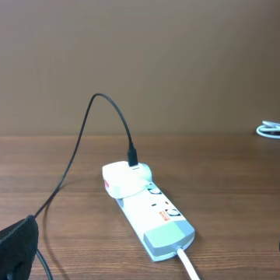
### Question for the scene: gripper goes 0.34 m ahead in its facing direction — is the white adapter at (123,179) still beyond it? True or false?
false

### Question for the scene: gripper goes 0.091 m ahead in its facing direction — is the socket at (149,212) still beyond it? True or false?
true

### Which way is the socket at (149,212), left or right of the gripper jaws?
left

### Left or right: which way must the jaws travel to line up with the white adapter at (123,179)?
left

